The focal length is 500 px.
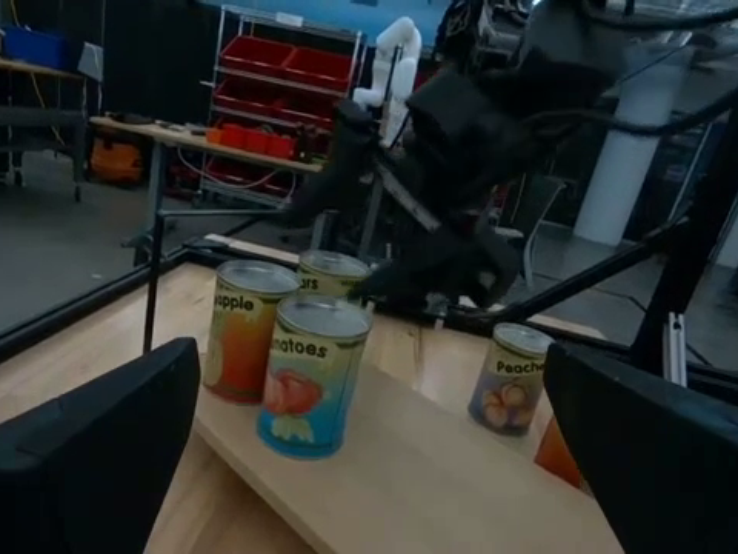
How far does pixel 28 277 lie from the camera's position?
250.4 centimetres

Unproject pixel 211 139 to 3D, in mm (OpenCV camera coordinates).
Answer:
(-1032, -899, 3196)

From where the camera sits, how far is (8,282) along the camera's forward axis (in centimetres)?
239.7

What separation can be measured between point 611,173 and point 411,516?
17.786ft

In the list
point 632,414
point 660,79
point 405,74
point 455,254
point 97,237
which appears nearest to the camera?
point 632,414

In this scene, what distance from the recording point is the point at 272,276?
392mm

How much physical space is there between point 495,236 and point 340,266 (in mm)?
175

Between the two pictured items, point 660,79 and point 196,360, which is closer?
point 196,360

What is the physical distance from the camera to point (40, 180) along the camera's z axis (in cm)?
425.4

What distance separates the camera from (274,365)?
33.9cm

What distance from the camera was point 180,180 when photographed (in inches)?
147.69

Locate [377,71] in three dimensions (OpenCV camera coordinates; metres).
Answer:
(0.042, -1.114, 2.711)

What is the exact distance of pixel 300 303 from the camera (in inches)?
13.91

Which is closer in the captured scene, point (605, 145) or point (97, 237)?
point (97, 237)

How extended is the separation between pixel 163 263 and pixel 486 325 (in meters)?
0.507

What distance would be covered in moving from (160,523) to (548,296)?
625 millimetres

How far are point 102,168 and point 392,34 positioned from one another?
3127 mm

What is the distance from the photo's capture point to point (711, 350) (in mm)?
3338

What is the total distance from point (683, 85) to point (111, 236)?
530.1 centimetres

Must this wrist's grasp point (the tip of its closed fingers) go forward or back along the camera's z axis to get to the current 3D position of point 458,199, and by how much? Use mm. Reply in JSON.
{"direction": "forward", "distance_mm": 225}

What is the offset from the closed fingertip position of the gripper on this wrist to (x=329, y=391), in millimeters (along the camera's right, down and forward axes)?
(-31, 60, 237)

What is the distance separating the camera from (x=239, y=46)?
3.668 metres

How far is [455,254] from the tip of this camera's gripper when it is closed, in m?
0.218

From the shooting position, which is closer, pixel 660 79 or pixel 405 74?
pixel 405 74

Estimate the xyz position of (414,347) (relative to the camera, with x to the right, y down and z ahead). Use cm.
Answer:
(6.1, 9.6, 69.0)

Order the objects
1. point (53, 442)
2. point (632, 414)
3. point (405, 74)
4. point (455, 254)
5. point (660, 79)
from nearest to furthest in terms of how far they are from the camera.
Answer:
1. point (53, 442)
2. point (632, 414)
3. point (455, 254)
4. point (405, 74)
5. point (660, 79)

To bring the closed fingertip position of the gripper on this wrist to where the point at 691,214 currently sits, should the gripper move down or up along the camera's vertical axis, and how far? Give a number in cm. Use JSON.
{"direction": "up", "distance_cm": 10.4}
